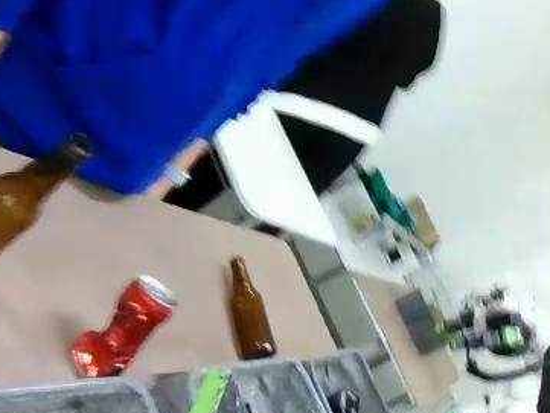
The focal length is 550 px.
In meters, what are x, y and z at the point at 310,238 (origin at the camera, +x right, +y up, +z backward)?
(0.098, -0.089, -1.546)

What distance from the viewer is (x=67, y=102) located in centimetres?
68.7

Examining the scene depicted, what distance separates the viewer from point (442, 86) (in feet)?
10.61

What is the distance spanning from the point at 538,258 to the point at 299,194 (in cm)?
215.7

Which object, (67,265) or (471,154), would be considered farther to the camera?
(471,154)

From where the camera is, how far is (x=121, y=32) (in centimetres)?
63.6

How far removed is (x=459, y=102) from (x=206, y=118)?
9.733 ft

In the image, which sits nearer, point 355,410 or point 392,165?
point 355,410

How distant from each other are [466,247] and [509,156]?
0.69 metres

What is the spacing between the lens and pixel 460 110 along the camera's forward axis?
344.7 centimetres

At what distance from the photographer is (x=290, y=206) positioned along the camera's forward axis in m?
1.51

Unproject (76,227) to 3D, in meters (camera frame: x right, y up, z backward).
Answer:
(-0.249, -0.026, -0.666)

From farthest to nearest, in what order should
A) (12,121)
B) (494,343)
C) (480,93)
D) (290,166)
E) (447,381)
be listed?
1. (480,93)
2. (447,381)
3. (290,166)
4. (494,343)
5. (12,121)

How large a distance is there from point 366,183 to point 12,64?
1.77 meters

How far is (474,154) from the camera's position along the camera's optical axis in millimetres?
3569

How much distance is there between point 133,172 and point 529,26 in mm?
2951

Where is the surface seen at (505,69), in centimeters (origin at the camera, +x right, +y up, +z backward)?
(144.4, 87.6, -321.2)

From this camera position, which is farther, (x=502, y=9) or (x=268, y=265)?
(x=502, y=9)

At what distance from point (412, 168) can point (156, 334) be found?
3.32 m

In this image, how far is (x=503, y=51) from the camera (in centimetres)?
308.0

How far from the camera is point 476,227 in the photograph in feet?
11.17

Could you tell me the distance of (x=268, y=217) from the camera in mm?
1327

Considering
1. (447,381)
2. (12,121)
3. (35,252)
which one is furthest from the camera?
(447,381)
